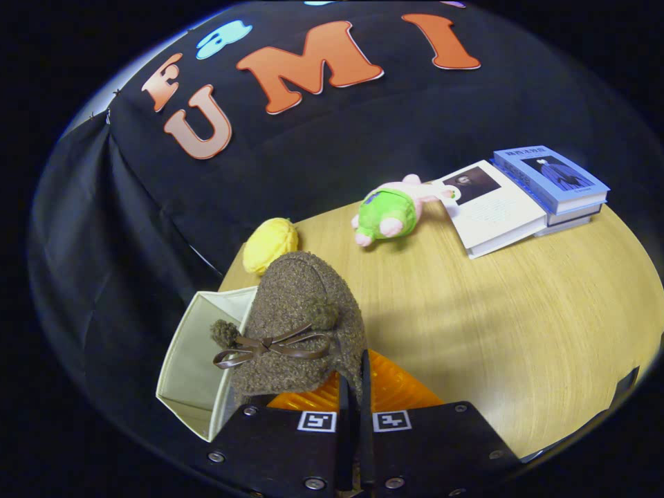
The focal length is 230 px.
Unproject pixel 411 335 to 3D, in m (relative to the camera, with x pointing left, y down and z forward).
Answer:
(-0.120, 0.152, 0.310)

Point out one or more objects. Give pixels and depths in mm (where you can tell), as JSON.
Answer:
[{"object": "open box", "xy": [194, 360], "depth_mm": 319}, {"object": "bench", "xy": [530, 311], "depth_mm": 227}, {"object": "yellow ball", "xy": [270, 243], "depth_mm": 539}, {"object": "brown fuzzy shoe", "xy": [301, 326]}]

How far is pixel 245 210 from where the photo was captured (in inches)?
34.72

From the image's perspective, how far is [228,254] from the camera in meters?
1.079

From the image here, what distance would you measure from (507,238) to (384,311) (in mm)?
264

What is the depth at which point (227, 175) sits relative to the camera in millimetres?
767

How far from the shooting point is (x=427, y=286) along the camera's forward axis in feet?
1.186

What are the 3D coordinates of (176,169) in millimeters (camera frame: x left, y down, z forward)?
(690, -400, 762)

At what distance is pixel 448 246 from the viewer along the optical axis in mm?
396

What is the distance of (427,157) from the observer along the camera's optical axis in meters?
0.599

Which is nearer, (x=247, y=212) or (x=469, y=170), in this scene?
(x=469, y=170)

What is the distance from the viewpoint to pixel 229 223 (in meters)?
0.950

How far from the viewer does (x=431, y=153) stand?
23.08 inches

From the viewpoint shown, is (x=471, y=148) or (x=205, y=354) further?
(x=471, y=148)

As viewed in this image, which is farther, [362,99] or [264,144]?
[264,144]

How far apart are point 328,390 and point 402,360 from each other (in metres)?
0.247

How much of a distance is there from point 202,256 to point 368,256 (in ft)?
3.191

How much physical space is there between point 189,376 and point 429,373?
0.415 m
